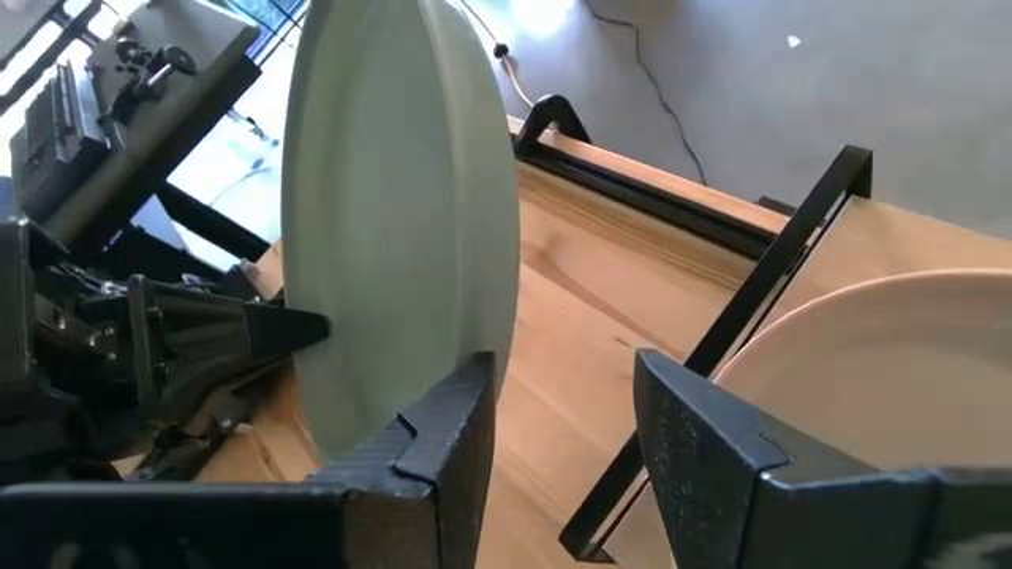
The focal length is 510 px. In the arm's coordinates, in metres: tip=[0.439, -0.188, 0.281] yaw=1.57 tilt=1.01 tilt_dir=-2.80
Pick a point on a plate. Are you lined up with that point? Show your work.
Plate: pixel (399, 174)
Going straight down, the gripper lands at: (692, 482)
Gap right in the image ≈ -0.061 m
Gap up in the image ≈ 0.087 m
Image right, in the arm's axes = (cos(yaw), sin(yaw)) = (cos(1.57), sin(1.57)) = (0.001, 1.000)
Image up, in the arm's axes = (-sin(yaw), cos(yaw)) = (-1.000, 0.001)
Move = gap right × image right + gap up × image up = -0.061 × (0.001, 1.000) + 0.087 × (-1.000, 0.001) = (-0.087, -0.061) m
New position = tip + move = (0.439, -0.188) + (-0.087, -0.061) = (0.352, -0.249) m
Length of the move = √((-0.087)² + (-0.061)²) = 0.106 m
Lined up (within 0.02 m)? 0.106 ≥ 0.02, so no
